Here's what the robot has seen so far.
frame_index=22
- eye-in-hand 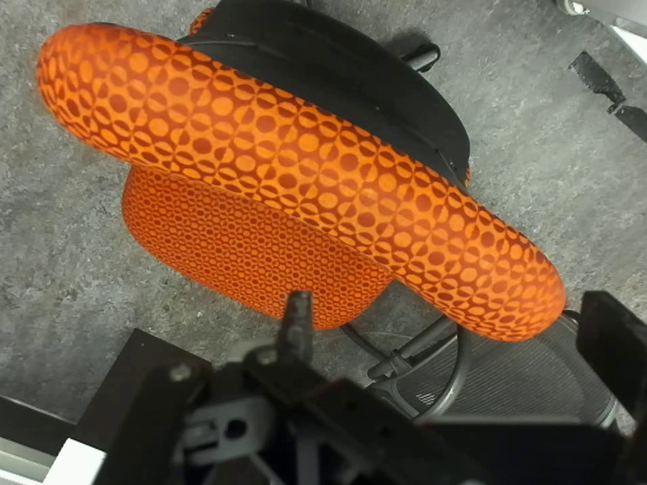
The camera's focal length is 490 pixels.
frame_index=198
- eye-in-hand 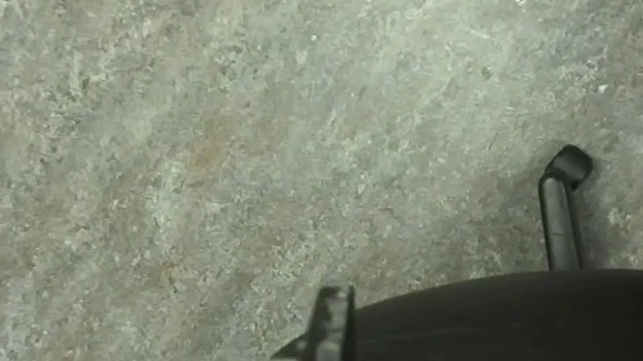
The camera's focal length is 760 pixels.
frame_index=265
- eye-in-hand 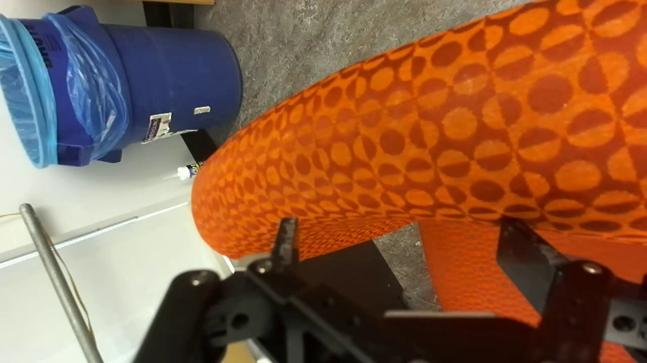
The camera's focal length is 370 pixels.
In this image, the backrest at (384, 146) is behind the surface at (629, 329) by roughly 2.3 in.
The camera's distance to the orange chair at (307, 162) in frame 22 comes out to 13.0 in.
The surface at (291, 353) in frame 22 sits 4.7 in from the camera.
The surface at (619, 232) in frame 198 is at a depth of 37.1 in.
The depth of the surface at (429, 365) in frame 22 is 45.7 in.
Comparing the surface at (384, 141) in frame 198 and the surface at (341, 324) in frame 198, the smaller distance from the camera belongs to the surface at (341, 324) in frame 198.
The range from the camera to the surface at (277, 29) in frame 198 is 44.4 in.
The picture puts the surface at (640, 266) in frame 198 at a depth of 36.8 in.
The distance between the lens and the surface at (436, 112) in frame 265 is 5.9 in.
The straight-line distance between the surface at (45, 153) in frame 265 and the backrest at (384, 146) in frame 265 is 58.9 in.
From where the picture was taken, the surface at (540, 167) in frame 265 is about 5.2 in away.
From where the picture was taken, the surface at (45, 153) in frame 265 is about 50.6 in away.
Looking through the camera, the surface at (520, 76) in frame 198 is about 38.7 in away.
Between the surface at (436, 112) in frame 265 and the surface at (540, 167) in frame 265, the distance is 1.7 in.
